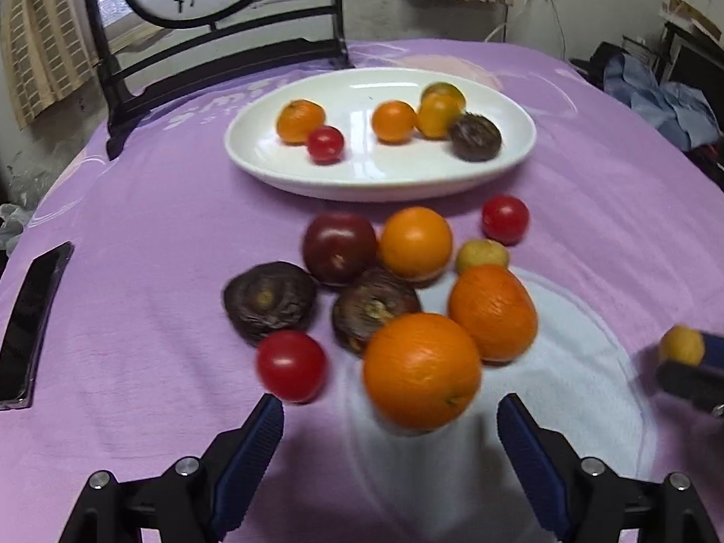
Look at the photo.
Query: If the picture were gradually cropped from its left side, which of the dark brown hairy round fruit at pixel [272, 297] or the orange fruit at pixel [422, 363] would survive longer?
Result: the orange fruit
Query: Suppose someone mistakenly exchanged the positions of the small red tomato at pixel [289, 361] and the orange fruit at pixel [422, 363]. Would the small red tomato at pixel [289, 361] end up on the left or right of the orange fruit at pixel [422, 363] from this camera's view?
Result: right
